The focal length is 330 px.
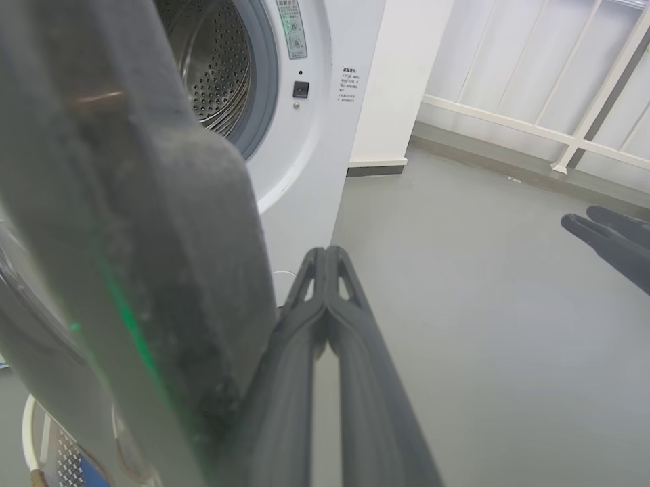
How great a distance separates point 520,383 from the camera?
0.699 metres

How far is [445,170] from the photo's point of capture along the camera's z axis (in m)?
1.553

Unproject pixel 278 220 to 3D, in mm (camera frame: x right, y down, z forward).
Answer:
(-80, -39, 572)

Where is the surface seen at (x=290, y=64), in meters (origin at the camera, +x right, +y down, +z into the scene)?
(-0.046, -0.240, 0.437)

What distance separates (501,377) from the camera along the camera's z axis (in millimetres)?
705

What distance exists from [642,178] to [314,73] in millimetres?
1965

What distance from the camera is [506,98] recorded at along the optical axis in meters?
1.652

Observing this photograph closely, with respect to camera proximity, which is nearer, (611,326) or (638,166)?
(611,326)

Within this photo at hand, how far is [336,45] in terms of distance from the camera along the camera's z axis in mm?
426

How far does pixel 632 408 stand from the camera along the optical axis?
0.678m

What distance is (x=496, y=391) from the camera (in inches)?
26.51

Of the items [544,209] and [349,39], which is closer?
[349,39]

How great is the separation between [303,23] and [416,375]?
0.652 m

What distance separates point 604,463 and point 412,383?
382 millimetres

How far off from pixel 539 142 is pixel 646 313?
1080 millimetres

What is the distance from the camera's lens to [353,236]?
1031 mm

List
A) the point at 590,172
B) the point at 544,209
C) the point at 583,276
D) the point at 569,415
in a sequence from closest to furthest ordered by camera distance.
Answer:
the point at 569,415
the point at 583,276
the point at 544,209
the point at 590,172

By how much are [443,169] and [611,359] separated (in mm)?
1026

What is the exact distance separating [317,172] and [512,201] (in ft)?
3.980

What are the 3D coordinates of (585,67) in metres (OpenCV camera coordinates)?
(1.217, -0.824, 1.428)

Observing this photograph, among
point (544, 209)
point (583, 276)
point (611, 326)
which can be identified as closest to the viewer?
point (611, 326)

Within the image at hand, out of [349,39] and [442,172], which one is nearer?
[349,39]

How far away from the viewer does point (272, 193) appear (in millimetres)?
544
